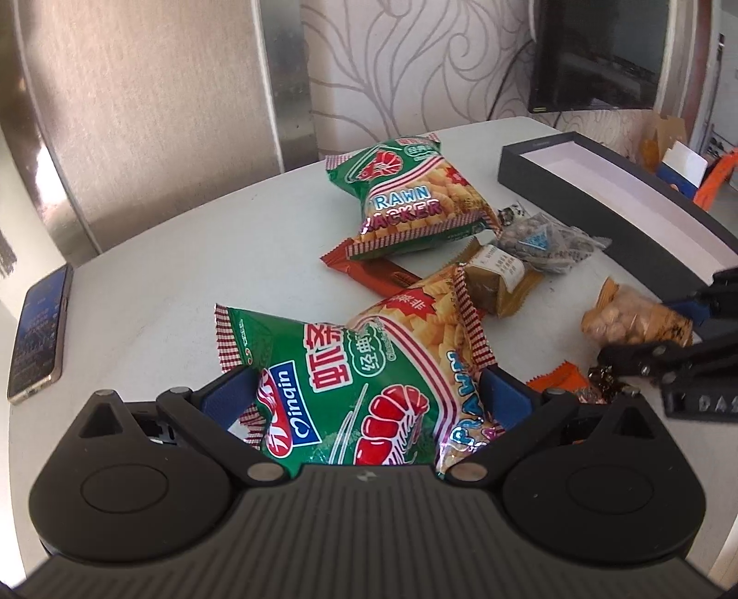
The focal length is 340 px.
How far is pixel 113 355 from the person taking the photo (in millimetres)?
206

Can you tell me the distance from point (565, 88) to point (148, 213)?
818 millimetres

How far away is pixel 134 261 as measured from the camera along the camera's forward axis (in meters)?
0.283

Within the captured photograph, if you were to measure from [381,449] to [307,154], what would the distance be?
16.41 inches

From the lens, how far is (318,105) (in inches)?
18.08

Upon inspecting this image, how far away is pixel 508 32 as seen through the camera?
0.511 metres

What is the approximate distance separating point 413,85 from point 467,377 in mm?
544

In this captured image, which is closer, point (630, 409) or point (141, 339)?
point (630, 409)

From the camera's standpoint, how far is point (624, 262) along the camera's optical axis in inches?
9.48

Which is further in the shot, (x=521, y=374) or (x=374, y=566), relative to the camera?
(x=521, y=374)

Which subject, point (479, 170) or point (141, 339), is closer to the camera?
point (141, 339)

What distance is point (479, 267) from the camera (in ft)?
0.672

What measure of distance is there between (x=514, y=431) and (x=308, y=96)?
1.419 feet

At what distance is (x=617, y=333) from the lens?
6.05 inches

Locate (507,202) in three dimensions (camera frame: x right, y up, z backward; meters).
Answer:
(0.139, 0.085, -0.316)

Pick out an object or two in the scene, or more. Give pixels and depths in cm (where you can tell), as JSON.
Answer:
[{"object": "dark screen", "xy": [599, 50], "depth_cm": 53.8}, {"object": "phone", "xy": [39, 332]}, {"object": "green prawn cracker bag", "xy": [369, 368], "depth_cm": 12.3}]

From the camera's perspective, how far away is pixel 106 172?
308 mm

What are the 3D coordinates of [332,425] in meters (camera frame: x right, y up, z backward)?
(-0.013, -0.050, -0.117)
